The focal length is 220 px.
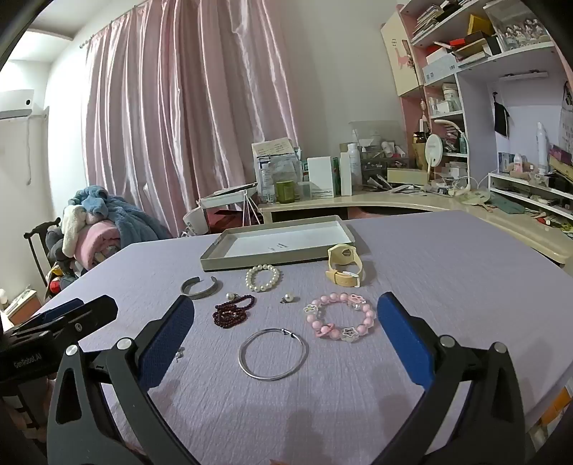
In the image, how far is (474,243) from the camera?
0.34 m

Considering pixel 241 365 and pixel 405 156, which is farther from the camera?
pixel 405 156

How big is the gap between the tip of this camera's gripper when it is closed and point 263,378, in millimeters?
113

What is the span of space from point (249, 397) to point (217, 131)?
1.24 meters

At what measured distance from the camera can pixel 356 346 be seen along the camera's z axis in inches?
7.76

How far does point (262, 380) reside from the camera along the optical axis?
173mm

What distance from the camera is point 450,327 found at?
0.590 ft

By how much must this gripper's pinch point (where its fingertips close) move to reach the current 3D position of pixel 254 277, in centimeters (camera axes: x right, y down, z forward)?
(-5.6, 4.0, 24.1)

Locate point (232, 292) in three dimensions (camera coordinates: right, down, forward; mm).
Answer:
(-84, 94, 332)

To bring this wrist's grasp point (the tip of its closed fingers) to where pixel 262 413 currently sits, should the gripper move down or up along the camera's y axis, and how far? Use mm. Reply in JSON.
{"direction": "down", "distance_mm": 115}

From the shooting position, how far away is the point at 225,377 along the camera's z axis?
0.18 metres

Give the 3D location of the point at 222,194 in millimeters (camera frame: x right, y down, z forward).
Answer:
(-292, -176, 980)

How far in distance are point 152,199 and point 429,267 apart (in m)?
1.50

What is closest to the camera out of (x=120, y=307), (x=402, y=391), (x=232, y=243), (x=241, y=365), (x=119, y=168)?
(x=402, y=391)

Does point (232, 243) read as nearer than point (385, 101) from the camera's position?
Yes

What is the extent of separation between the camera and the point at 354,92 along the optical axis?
3.611 ft

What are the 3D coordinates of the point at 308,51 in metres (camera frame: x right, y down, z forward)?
(0.142, -1.122, 1.023)

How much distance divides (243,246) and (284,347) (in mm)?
332

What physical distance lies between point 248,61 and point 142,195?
1.11 m

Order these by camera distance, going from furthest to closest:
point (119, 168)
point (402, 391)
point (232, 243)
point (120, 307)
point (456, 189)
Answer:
point (119, 168) → point (456, 189) → point (232, 243) → point (120, 307) → point (402, 391)

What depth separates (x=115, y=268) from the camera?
48.8cm

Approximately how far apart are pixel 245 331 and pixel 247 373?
68 mm

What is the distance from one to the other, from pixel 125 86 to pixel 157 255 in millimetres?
1445

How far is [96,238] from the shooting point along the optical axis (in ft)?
2.57

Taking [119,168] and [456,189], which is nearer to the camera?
[456,189]

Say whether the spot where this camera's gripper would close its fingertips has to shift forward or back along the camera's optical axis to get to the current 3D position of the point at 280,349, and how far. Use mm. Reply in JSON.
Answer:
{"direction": "forward", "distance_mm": 83}

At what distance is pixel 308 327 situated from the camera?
0.782 feet
